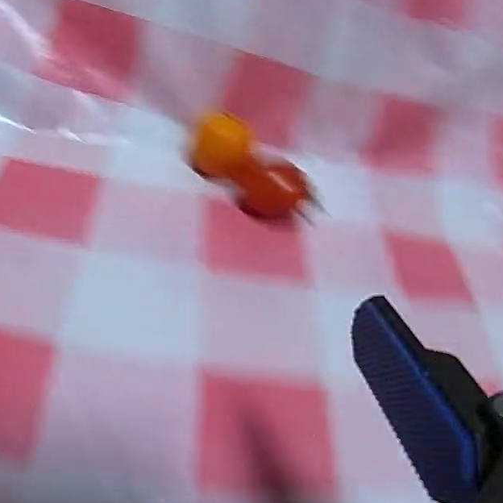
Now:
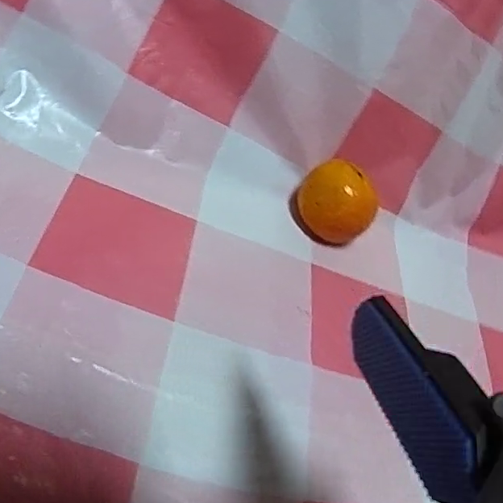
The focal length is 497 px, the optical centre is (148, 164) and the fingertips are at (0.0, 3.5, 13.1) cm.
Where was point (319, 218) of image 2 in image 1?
[210, 161]
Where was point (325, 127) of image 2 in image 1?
[203, 88]
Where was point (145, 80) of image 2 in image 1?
[49, 78]
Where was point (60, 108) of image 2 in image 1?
out of view
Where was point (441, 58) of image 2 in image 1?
[295, 13]
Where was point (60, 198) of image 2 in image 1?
out of view
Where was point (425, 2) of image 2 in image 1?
out of view
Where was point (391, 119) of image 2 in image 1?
[259, 71]
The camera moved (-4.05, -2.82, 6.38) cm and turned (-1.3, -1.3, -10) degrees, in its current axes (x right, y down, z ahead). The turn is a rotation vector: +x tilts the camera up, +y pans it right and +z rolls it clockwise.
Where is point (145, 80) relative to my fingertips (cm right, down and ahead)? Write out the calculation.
Match in image 1: (49, 78)
Lens distortion: small
With the camera's turn undone = (49, 78) rotated by (1.3, 1.3, 10) degrees = (78, 52)
Shift in x = 78 − 145 = -67 px
Pixels from centre = 78 − 148 = -70 px
Depth = (focal length × move right − pixels from centre × move ahead) / shift = (497 × (-4.05) − (-70) × 6.38) / (-67) = (-2012.85 − (-446.6)) / (-67) = -1566.25 / (-67) = 23.4 cm
Right of the camera = (x − centre x) × depth / focal length = (145 − 148) × 23.4 / 497 = -0.1 cm
Down from the camera = (y − centre y) × depth / focal length = (80 − 164) × 23.4 / 497 = -4.0 cm
From the fingertips = (right, down, depth) − fingertips = (-0.1, -4.0, 23.4) − (0.0, 3.5, 13.1) = (-0.1, -7.5, 10.3) cm
Is that point where the fingertips would close? no
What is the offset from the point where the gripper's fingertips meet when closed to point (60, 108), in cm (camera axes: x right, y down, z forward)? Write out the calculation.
Match in image 1: out of view, so can't triangulate
Depth ≈ 22.6 cm
Right of the camera = (x − centre x) × depth / focal length = (60 − 148) × 22.6 / 497 = -4.0 cm
Down from the camera = (y − centre y) × depth / focal length = (108 − 164) × 22.6 / 497 = -2.5 cm
From the fingertips = (right, down, depth) − fingertips = (-4.0, -2.5, 22.6) − (0.0, 3.5, 13.1) = (-4.0, -6.0, 9.5) cm
Is that point where the fingertips would close? no
